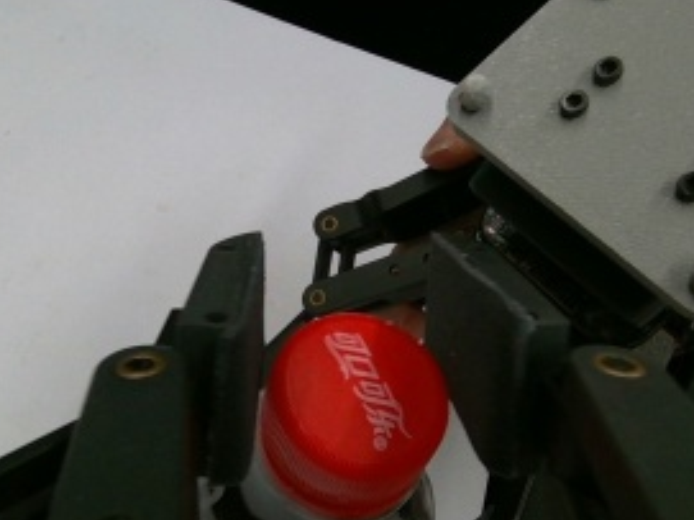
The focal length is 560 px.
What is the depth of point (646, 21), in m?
0.09
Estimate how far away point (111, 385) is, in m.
0.07
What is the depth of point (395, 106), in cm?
44.1
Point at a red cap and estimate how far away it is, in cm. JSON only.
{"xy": [354, 421], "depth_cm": 9.7}
